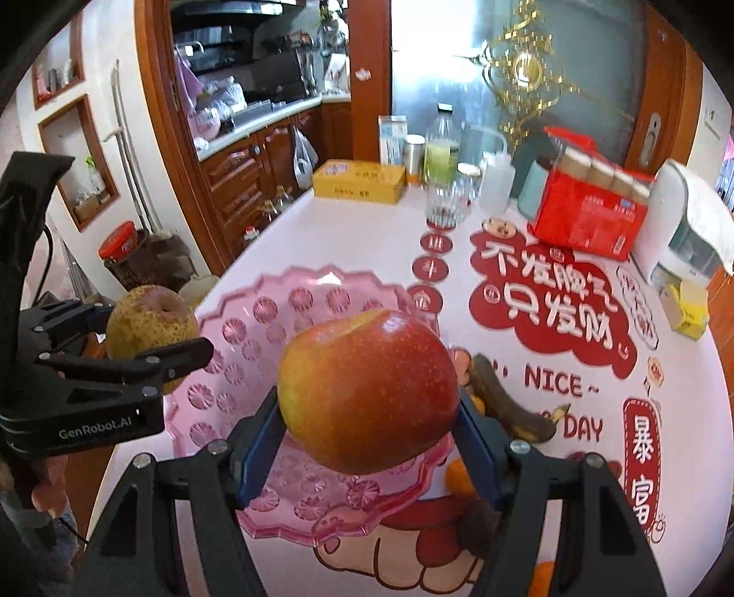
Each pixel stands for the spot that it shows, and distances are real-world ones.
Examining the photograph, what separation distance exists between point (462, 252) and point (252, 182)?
4.346 feet

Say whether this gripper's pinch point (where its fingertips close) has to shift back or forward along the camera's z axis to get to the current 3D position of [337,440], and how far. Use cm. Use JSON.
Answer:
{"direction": "back", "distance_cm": 5.3}

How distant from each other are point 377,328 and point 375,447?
1.44 inches

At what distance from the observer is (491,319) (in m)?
0.349

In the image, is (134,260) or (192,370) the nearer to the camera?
(192,370)

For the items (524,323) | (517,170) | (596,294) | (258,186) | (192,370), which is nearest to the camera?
(192,370)

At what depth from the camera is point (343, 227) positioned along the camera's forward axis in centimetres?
48.0

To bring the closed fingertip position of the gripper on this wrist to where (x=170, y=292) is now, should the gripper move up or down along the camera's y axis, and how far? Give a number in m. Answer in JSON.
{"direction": "up", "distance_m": 0.051}

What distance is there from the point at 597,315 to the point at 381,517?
438 millimetres

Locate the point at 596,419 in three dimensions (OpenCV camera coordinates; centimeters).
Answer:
(28.6, 13.0, 24.7)

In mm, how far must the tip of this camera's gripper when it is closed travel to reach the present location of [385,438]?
54

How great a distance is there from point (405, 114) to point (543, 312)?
1.739 feet

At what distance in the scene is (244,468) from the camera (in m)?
0.066

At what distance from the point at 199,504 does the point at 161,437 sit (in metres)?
0.305

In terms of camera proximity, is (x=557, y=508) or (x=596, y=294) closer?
(x=557, y=508)

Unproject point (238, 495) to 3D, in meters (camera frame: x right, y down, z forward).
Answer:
(-0.034, 0.047, 0.057)

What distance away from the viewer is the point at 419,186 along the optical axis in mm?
579

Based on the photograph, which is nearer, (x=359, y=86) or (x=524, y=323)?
(x=524, y=323)

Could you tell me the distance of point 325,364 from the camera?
8.2cm

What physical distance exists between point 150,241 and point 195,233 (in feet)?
0.731

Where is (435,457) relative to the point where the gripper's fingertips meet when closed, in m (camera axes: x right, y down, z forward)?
(0.048, 0.067, 0.055)

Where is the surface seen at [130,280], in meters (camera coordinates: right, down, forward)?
(-1.014, -0.151, 0.875)

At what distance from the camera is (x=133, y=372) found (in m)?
0.089

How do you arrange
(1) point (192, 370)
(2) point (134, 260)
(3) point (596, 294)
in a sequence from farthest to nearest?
(2) point (134, 260) → (3) point (596, 294) → (1) point (192, 370)

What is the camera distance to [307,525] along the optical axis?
159 mm

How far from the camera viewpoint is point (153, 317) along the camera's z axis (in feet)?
0.392

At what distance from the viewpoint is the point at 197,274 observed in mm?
1246
